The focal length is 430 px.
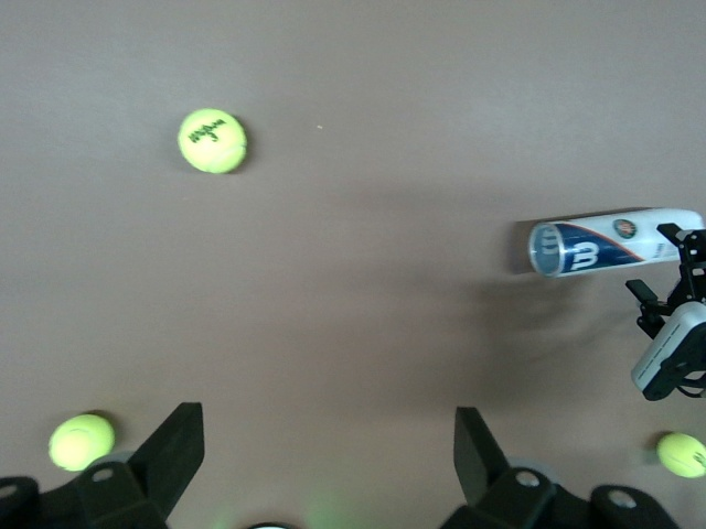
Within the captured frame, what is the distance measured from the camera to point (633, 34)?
542 millimetres

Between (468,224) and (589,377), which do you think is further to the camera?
(589,377)

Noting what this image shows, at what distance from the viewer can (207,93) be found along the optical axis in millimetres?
489

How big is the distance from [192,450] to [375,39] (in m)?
0.493

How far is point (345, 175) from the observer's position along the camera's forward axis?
1.763 feet

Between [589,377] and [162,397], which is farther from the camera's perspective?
[589,377]

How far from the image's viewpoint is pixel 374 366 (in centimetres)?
61.5

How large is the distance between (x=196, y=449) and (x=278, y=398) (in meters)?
0.478

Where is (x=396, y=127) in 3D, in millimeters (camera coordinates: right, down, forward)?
(50, -177, 531)

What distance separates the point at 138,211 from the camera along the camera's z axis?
51.3cm

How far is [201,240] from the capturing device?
533mm

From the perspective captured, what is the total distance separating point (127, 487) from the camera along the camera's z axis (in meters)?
0.100

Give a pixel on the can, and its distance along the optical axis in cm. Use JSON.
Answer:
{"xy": [612, 244], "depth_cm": 53.6}

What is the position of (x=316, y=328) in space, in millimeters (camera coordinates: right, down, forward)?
(-55, 82, 586)

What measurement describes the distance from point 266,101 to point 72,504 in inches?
18.73

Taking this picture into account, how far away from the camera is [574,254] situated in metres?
0.533

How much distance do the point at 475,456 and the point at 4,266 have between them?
60.0 centimetres

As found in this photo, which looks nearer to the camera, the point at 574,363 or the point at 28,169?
the point at 28,169
